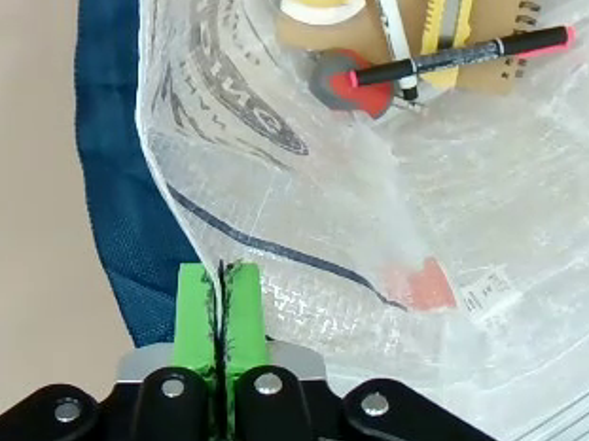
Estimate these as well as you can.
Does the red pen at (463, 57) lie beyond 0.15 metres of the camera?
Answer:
yes
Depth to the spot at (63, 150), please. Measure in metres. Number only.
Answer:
0.392
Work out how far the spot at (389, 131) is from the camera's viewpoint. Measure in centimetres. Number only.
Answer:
38.2
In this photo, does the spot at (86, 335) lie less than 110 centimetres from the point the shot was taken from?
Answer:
yes
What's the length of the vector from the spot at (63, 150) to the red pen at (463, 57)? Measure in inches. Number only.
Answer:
9.4
